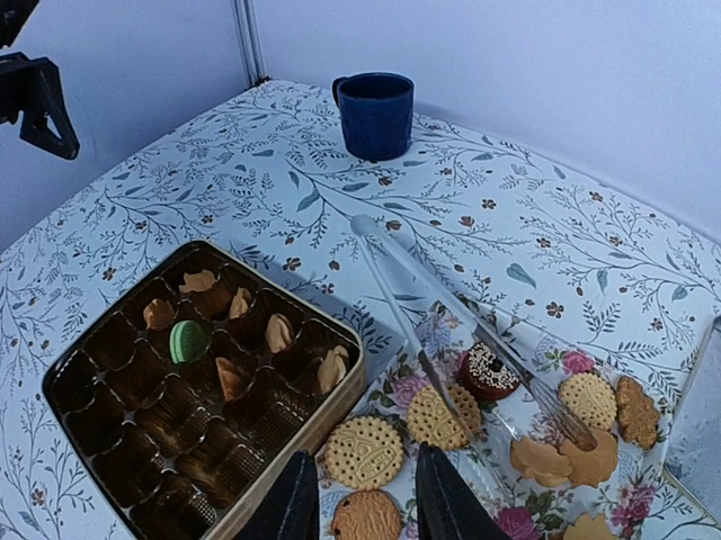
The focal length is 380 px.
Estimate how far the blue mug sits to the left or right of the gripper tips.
About 1.4 centimeters right, I think.

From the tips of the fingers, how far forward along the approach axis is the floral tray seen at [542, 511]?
About 4.3 centimeters along the axis.

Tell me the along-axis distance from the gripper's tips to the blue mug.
About 35.9 centimeters.

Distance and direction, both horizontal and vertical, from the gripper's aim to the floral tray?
Go 11.2 centimeters right and 13.2 centimeters down.

